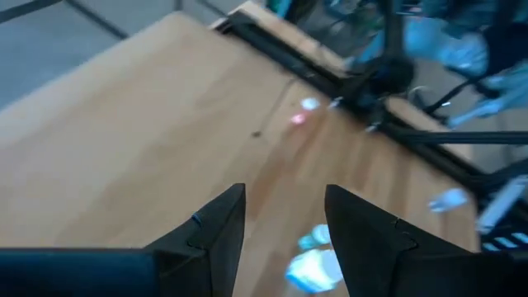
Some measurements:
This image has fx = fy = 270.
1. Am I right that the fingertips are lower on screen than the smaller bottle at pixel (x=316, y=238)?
no
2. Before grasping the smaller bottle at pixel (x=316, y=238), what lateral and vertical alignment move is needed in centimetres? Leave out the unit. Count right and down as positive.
6.2, 19.6
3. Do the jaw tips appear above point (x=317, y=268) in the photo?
yes
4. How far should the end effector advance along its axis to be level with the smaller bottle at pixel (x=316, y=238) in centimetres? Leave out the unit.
22.3
